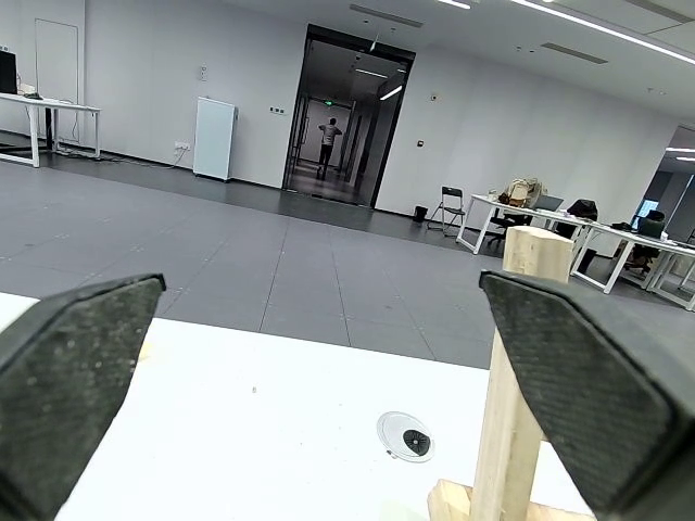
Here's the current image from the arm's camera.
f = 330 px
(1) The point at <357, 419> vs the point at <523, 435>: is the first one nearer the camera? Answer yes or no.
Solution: no
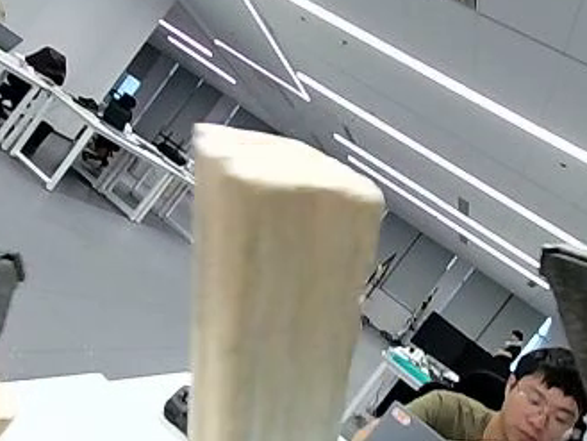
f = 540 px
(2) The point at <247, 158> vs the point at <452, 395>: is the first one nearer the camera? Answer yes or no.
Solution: yes
